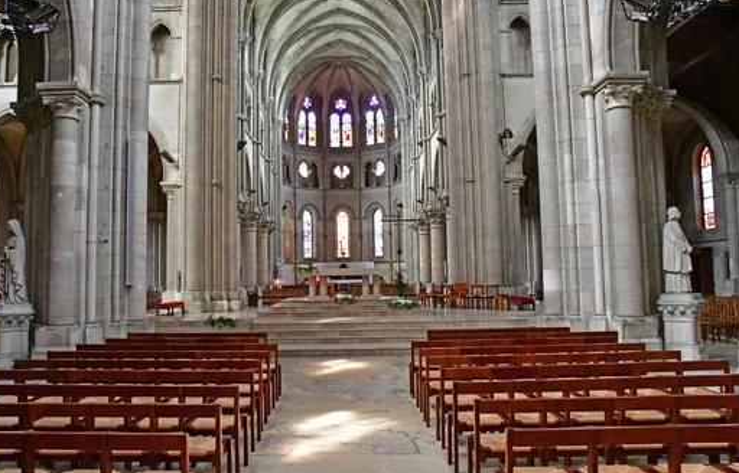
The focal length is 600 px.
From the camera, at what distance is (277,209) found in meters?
49.4

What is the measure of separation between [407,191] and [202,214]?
26956mm

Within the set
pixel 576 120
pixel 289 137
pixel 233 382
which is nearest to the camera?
pixel 233 382

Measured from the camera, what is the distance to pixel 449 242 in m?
27.6

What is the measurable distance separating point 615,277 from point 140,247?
9.99m

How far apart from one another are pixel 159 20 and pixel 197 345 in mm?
21408

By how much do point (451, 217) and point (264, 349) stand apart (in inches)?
748

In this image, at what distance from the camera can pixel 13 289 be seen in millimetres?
10501

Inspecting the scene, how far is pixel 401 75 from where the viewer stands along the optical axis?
48033 mm

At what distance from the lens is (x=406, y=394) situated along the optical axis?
30.2 ft

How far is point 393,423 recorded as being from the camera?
7.36 m

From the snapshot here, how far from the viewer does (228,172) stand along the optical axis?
24754 millimetres

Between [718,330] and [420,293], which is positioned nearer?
[718,330]

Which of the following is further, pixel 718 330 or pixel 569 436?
pixel 718 330

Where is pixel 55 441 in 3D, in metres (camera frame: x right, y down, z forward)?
(-1.80, 1.18, 3.37)

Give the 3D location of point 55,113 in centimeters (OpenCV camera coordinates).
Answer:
(-620, -244, 1149)

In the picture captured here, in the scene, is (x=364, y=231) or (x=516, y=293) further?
(x=364, y=231)

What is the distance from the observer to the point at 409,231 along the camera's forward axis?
48.6m

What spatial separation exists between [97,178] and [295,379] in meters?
5.98

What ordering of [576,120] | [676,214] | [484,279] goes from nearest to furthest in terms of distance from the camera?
[676,214] < [576,120] < [484,279]

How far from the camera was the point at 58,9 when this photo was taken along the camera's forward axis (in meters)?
11.3

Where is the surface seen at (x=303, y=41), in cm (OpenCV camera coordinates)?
(-521, -1549, 4675)

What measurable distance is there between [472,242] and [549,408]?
2062 cm
